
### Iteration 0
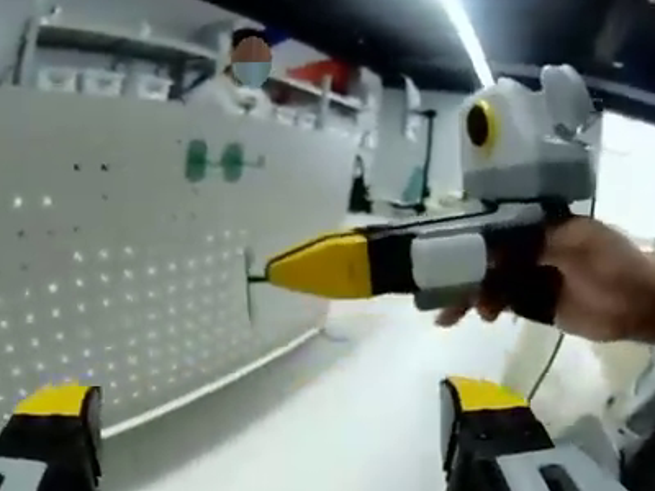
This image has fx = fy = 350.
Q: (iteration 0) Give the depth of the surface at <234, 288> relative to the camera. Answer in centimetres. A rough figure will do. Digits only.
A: 43

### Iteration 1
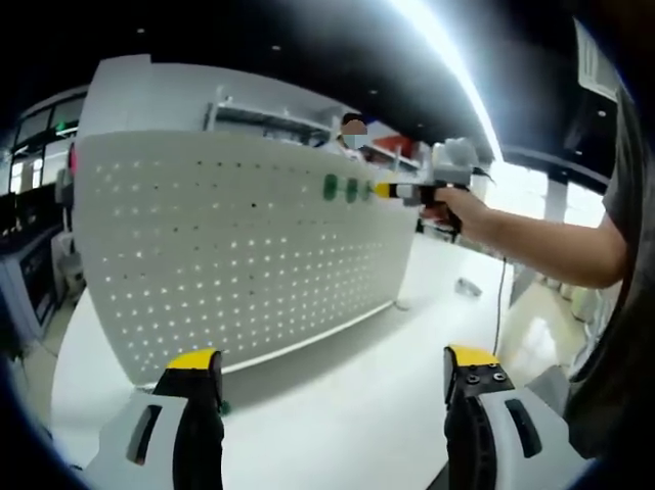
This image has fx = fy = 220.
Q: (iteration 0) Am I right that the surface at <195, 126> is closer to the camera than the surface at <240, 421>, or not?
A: Yes
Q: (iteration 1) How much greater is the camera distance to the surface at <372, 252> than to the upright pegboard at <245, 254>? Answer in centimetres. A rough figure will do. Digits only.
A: 20
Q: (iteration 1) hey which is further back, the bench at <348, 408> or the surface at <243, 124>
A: surface at <243, 124>
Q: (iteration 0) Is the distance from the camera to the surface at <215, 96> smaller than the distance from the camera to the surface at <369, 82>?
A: Yes
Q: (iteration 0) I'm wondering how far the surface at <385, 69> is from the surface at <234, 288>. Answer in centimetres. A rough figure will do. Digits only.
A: 536
